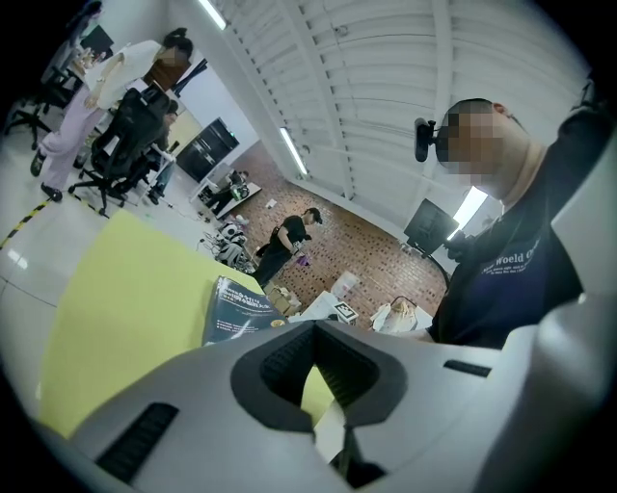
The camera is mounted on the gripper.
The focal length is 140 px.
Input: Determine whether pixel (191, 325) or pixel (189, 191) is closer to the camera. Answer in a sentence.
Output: The closer one is pixel (191, 325).
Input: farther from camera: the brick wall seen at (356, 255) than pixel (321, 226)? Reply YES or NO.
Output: NO.
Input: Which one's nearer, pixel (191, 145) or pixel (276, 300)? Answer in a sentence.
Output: It looks like pixel (276, 300) is nearer.
